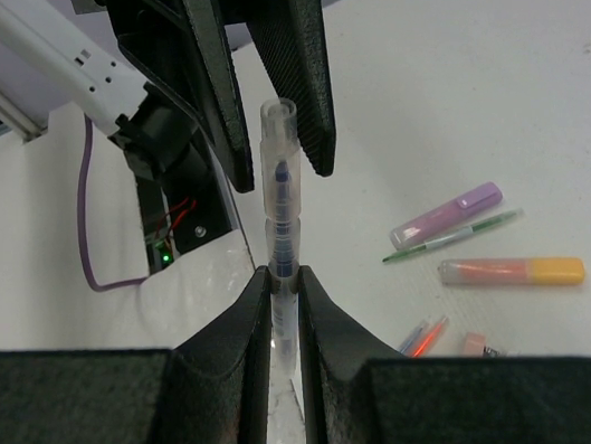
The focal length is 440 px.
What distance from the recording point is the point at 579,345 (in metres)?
0.367

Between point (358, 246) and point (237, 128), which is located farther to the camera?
point (358, 246)

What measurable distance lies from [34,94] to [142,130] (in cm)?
39.1

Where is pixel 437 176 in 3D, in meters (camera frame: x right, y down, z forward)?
(0.156, -0.051, 0.485)

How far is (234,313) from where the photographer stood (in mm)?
101

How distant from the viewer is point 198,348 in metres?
0.081

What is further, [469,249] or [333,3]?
[333,3]

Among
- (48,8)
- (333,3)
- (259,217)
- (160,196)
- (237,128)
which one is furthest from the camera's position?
(333,3)

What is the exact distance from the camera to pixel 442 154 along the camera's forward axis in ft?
1.627

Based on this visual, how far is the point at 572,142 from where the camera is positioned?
1.506 feet

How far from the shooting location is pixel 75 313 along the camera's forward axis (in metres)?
0.526

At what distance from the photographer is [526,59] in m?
0.530

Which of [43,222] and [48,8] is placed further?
[43,222]

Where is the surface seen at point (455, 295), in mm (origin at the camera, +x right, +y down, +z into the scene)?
(150, 69, 415)

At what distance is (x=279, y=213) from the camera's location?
0.122 metres

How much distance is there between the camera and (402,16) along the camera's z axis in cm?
63.1

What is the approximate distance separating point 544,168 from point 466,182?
0.078 metres

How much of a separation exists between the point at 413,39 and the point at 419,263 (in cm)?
33.7

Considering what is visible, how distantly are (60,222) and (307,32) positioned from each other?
615 mm

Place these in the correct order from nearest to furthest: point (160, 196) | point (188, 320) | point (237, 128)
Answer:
point (237, 128)
point (188, 320)
point (160, 196)

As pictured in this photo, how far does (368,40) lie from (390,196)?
0.269 meters

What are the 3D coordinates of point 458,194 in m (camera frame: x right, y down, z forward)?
(0.172, -0.030, 0.466)

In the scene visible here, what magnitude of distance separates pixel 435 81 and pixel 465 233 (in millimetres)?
222
